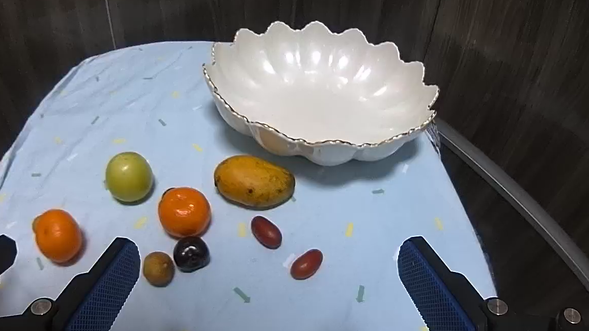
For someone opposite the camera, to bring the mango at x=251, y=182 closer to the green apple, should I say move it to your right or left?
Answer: right
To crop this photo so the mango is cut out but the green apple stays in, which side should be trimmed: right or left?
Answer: right
